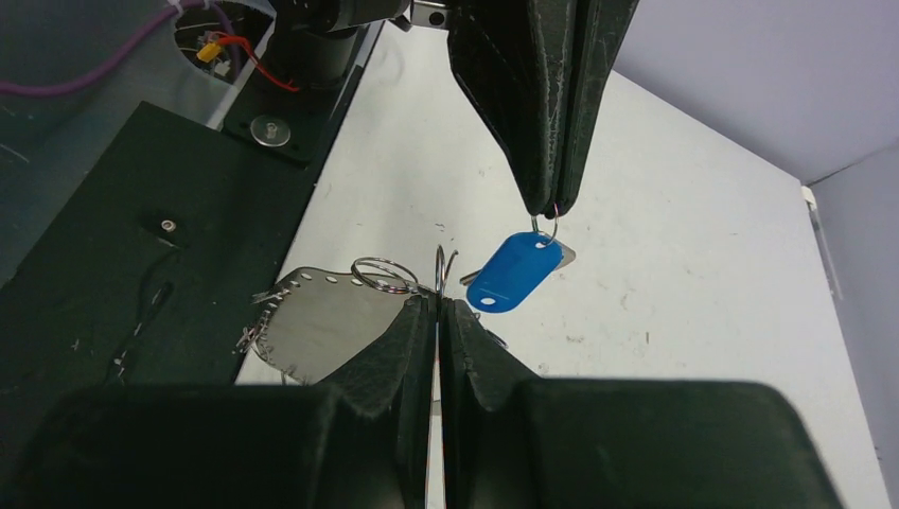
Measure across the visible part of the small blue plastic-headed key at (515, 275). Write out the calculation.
Real span: about 1.9 cm
Edges: (494, 254), (531, 291)
Apparent span = sqrt((531 - 494)^2 + (291 - 254)^2) = 52 px
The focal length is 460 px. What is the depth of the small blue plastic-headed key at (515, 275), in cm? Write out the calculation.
Depth = focal length * real span / apparent span = 460 * 1.9 / 52 = 16.8 cm
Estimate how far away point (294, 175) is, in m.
0.36
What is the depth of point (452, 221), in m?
0.41
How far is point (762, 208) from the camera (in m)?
0.67
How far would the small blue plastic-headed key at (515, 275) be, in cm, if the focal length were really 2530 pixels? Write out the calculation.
Depth = focal length * real span / apparent span = 2530 * 1.9 / 52 = 92.4 cm
